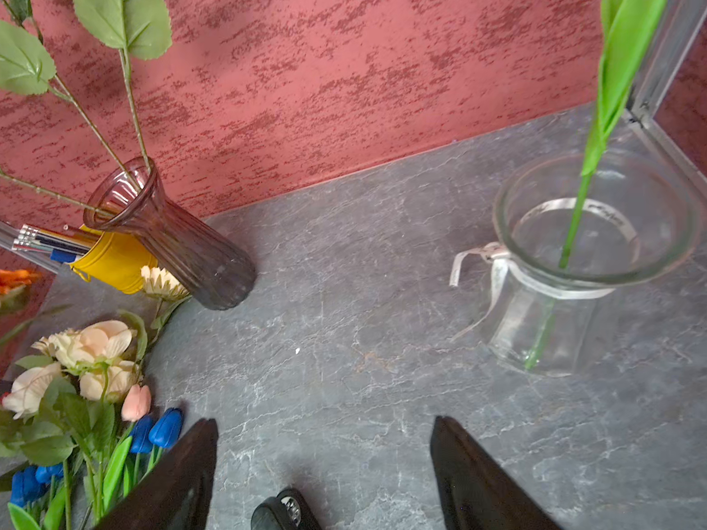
- To reach the pink tulip at (137, 402) from the image centre, should the gripper move towards or away from the image's right edge?
- Away from
- If you had to nudge the pink tulip at (137, 402) out of the gripper's reach, which direction, left or right, in the camera frame would you nudge it?
- Left
- Swinging the camera left or right: which one points it more at the blue tulip at (164, 434)?
- Left
